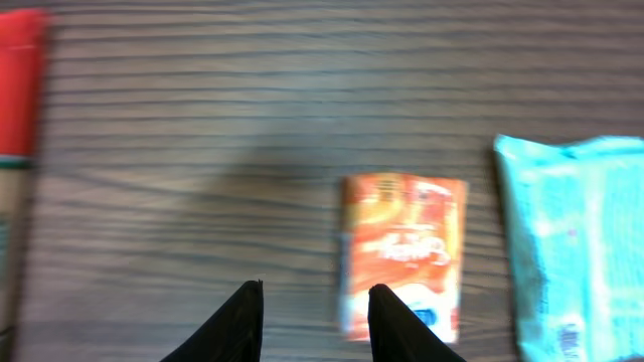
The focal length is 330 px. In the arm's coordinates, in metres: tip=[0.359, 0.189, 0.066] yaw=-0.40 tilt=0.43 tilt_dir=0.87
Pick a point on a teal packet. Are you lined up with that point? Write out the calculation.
Teal packet: pixel (574, 184)
Going straight down, the gripper lands at: (301, 246)
Gap right in the picture ≈ 0.128 m
Gap up in the picture ≈ 0.031 m
Picture right, in the arm's axes = (cos(yaw), sin(yaw)) = (cos(-0.40), sin(-0.40)) = (0.921, -0.389)
Picture up, in the arm's axes = (-sin(yaw), cos(yaw)) = (0.389, 0.921)
Move = gap right × picture right + gap up × picture up = 0.128 × (0.921, -0.389) + 0.031 × (0.389, 0.921) = (0.130, -0.021) m
New position = tip + move = (0.359, 0.189) + (0.130, -0.021) = (0.489, 0.168) m
Length of the move = √(0.130² + (-0.021)²) = 0.132 m
Lined up (within 0.02 m)? 0.132 ≥ 0.02, so no
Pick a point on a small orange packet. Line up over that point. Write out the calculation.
Small orange packet: pixel (406, 207)
Going straight down, the gripper lands at: (301, 246)
Gap right in the picture ≈ 0.044 m
Gap up in the picture ≈ 0.022 m
Picture right, in the arm's axes = (cos(yaw), sin(yaw)) = (cos(-0.40), sin(-0.40)) = (0.921, -0.389)
Picture up, in the arm's axes = (-sin(yaw), cos(yaw)) = (0.389, 0.921)
Move = gap right × picture right + gap up × picture up = 0.044 × (0.921, -0.389) + 0.022 × (0.389, 0.921) = (0.049, 0.003) m
New position = tip + move = (0.359, 0.189) + (0.049, 0.003) = (0.408, 0.192) m
Length of the move = √(0.049² + 0.003²) = 0.049 m
Lined up before the move (within 0.02 m)? 0.049 ≥ 0.02, so no
